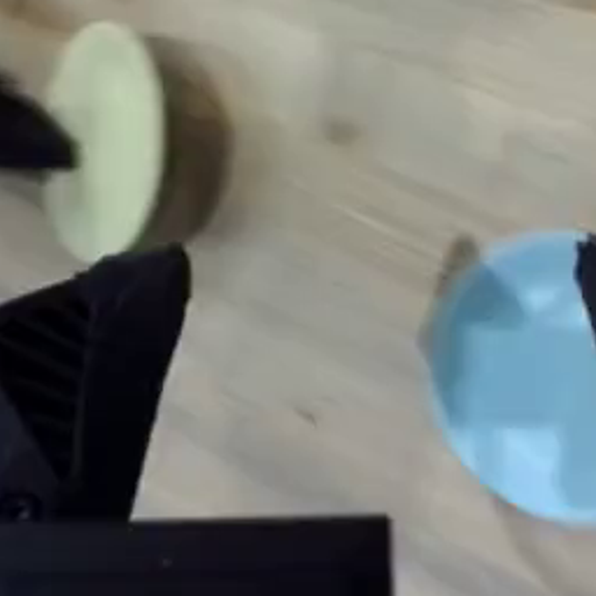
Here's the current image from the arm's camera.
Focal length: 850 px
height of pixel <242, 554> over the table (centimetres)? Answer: 28.8 centimeters.
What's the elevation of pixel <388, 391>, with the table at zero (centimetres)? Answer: 0.0 centimeters.
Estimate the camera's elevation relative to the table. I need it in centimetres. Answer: 35.9 centimeters.
